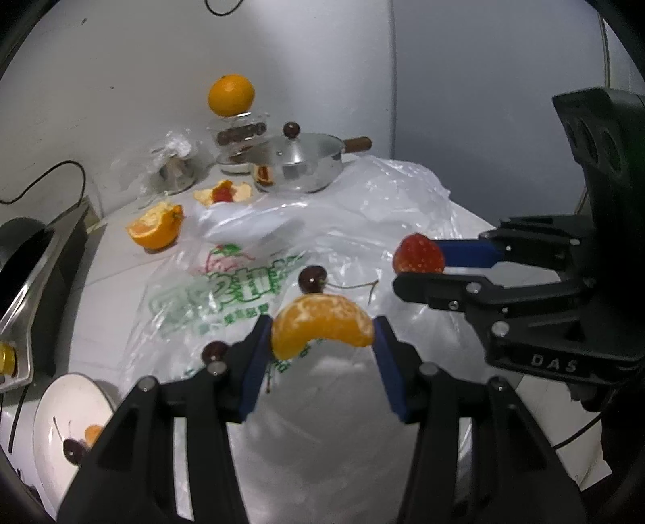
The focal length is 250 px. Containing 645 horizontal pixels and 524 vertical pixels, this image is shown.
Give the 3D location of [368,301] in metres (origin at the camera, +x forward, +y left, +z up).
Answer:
(0.223, -0.044, -0.038)

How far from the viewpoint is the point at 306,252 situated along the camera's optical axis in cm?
25.2

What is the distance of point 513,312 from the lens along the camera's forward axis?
7.6 centimetres

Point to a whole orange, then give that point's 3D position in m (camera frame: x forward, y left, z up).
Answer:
(231, 96), at (0.360, 0.165, 0.302)

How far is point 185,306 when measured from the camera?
0.204 metres

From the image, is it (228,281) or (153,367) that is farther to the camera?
(228,281)

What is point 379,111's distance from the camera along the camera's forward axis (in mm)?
724

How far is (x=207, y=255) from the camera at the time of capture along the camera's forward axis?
0.669ft

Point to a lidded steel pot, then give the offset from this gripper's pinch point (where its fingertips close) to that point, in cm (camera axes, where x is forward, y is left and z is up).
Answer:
[302, 161], offset (21.1, 2.6, 17.9)

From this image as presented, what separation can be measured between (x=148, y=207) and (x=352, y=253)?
0.456 metres

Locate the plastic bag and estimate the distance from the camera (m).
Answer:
[363,210], 0.220 m

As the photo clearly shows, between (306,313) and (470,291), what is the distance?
73 mm

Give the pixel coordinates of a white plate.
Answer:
(53, 407)

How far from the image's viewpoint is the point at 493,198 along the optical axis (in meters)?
0.436

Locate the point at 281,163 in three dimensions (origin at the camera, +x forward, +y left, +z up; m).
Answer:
(0.333, 0.056, 0.138)

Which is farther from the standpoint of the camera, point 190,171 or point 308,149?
point 190,171

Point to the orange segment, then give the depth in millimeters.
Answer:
[321, 325], 103 millimeters

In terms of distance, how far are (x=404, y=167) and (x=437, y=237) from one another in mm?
67

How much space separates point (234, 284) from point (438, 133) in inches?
20.44

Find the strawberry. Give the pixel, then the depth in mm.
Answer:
[419,254], 127 mm

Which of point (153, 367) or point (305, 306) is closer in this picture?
point (305, 306)

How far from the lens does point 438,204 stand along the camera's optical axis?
0.618 ft

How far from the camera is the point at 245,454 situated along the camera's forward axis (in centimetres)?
12.9
